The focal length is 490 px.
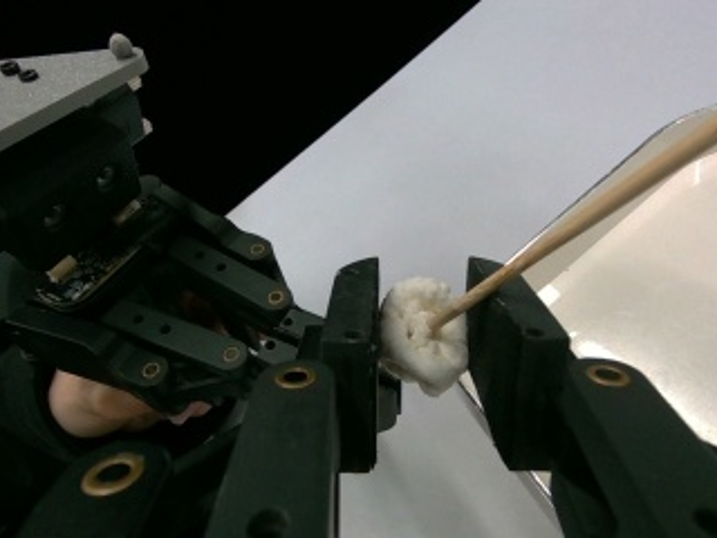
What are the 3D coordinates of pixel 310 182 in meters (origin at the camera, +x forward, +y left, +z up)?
(0.433, 0.042, 0.076)

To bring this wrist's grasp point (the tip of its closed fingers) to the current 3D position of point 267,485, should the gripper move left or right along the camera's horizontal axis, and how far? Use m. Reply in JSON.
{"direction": "left", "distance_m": 0.024}

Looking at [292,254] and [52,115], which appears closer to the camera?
[52,115]

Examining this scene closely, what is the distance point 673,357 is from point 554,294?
0.051m

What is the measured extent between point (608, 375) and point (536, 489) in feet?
0.314

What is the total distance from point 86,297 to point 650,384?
13.9 centimetres

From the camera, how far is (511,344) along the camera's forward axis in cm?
7.6

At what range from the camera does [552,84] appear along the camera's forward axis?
0.302m

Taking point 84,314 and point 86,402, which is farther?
point 86,402

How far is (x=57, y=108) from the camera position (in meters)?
0.119

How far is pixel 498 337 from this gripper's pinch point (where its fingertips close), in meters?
0.031

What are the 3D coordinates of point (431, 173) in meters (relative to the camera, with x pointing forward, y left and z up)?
(0.318, -0.048, 0.062)

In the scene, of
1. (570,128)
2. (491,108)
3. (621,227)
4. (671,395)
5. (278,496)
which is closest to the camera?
(278,496)

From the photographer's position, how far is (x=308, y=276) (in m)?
0.323

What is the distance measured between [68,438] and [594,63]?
33.4 centimetres

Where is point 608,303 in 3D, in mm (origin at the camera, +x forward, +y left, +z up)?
(174, -92, -13)

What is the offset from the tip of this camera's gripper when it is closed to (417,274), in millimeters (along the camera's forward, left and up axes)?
(144, -17, 6)

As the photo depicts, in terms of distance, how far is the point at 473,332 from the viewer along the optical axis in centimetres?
9.5

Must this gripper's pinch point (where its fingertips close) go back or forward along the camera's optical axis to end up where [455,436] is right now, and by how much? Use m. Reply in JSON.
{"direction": "forward", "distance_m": 0.066}

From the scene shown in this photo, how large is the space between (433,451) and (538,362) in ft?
0.397

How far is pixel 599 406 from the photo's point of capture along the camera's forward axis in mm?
61

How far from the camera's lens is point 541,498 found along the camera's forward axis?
0.472 ft

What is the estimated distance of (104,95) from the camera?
0.441ft

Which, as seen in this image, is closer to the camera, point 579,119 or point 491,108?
point 579,119

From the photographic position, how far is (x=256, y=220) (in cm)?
44.3

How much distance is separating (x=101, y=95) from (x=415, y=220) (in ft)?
0.633

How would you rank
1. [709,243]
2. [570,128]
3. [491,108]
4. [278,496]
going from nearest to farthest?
1. [278,496]
2. [709,243]
3. [570,128]
4. [491,108]
